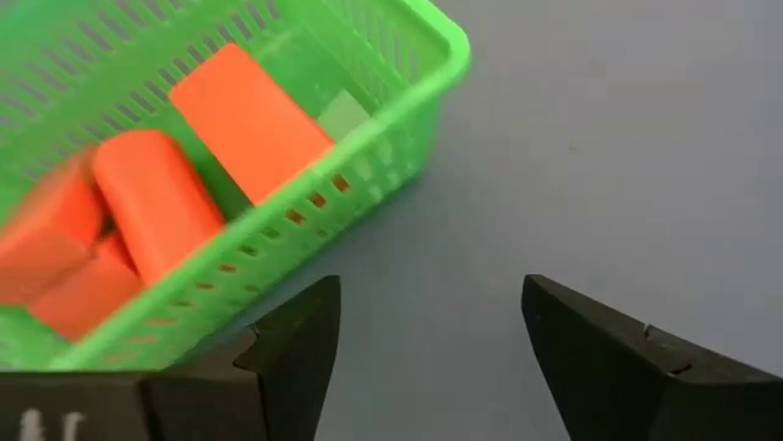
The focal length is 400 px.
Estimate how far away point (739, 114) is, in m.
0.128
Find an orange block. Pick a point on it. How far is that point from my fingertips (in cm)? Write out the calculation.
Where the fingertips would meet: pixel (432, 289), depth ≈ 10.9 cm
Orange block: pixel (262, 136), depth ≈ 12.0 cm
Ahead = object depth - fingertip depth = 12.0 - 10.9 = 1.1 cm
Right of the fingertips ≈ -5.1 cm
Down from the fingertips ≈ -4.4 cm
Straight-line distance = sqrt(ahead^2 + right^2 + down^2) = sqrt(1.1^2 + (-5.1)^2 + (-4.4)^2) = 6.8 cm
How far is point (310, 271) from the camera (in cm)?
13.9
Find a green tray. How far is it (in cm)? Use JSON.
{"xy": [96, 55], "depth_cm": 13.8}
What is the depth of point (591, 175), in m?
0.131
